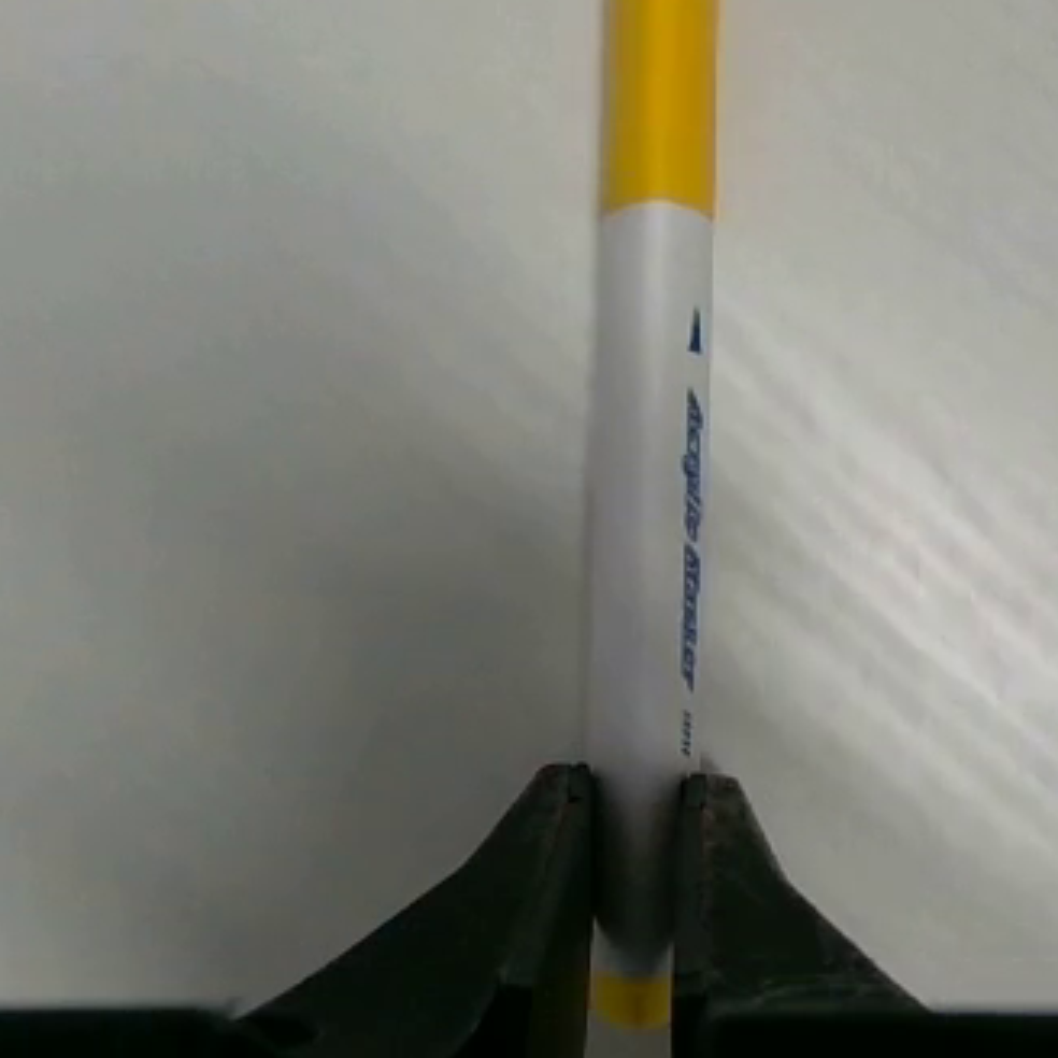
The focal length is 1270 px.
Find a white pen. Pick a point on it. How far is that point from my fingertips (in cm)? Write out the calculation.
Where the fingertips would meet: pixel (642, 803), depth ≈ 14.9 cm
White pen: pixel (653, 408), depth ≈ 14.1 cm
Forward = object depth - fingertip depth = 14.1 - 14.9 = -0.8 cm
Right of the fingertips ≈ 0.1 cm
Down from the fingertips ≈ -4.5 cm
Distance = √(forward² + right² + down²) = √((-0.8)² + 0.1² + (-4.5)²) = 4.6 cm
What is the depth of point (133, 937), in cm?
15.1
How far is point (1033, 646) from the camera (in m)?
0.152
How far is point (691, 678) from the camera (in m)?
0.146
